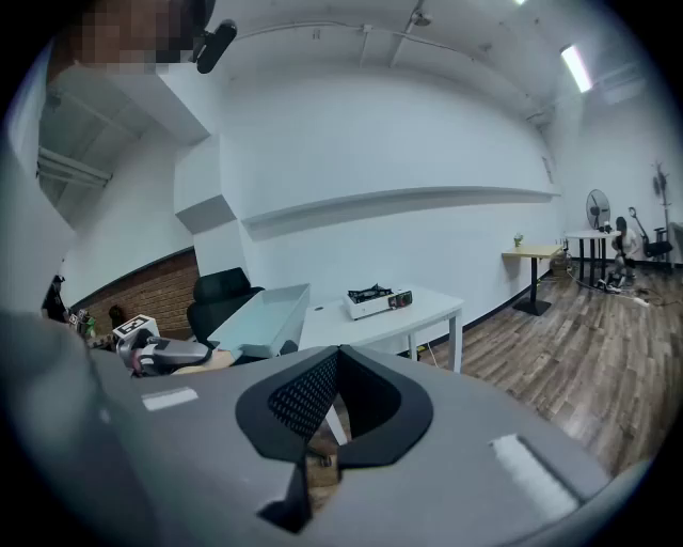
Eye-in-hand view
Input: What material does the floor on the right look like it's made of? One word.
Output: Wood
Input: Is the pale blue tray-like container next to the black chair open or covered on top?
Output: It's open on top.
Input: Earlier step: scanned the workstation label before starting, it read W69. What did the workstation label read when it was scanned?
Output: The workstation label read W69.
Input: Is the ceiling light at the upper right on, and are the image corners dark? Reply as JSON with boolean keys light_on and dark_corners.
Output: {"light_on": true, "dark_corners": true}
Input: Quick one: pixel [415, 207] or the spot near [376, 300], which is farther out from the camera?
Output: pixel [415, 207]
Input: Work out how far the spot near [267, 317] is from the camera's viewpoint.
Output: about 13.3 inches
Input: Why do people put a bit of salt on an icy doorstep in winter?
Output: Salt lowers the freezing point of water, so it helps melt the ice and makes the step less slippery.
